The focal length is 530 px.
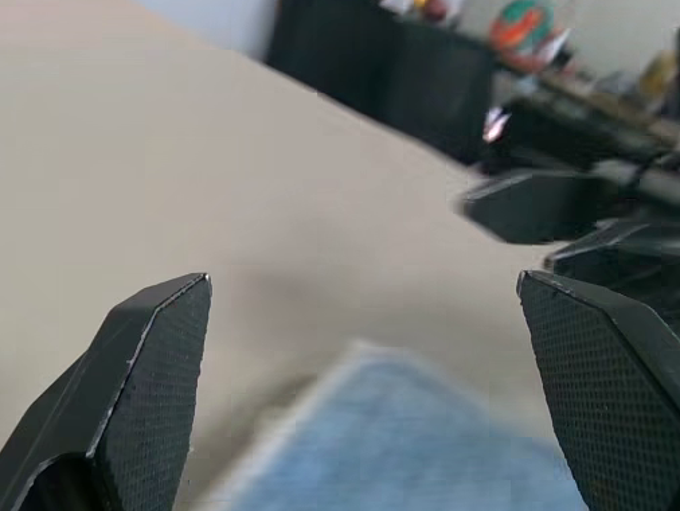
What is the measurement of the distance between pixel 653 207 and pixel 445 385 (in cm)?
13.8

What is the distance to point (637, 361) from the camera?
70mm

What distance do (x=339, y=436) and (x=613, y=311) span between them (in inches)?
6.72

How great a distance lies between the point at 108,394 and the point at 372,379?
213 mm

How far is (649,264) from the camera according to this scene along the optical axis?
0.174m

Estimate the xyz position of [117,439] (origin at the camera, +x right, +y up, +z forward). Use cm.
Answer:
(-2.6, -2.2, 6.1)

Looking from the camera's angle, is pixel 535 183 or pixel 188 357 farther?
pixel 535 183

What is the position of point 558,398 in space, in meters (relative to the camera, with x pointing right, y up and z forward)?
(0.038, -0.025, 0.092)

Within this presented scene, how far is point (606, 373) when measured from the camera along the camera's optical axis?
0.076 meters

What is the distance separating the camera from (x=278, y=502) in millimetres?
193

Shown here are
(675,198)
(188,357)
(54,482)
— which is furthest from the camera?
(675,198)

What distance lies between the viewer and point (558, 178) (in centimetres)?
20.8

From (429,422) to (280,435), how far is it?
7.8 centimetres

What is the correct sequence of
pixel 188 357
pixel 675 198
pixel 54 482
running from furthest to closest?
pixel 675 198 → pixel 188 357 → pixel 54 482

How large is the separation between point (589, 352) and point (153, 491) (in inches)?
2.59

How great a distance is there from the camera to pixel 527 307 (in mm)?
106

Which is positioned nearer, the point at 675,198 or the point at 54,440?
the point at 54,440

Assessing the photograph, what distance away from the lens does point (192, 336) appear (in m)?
0.092

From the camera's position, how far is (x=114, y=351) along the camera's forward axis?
68mm

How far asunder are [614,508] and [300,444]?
160 millimetres

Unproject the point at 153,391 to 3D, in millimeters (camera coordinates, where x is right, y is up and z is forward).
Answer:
(-26, -19, 72)

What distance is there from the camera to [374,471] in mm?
221
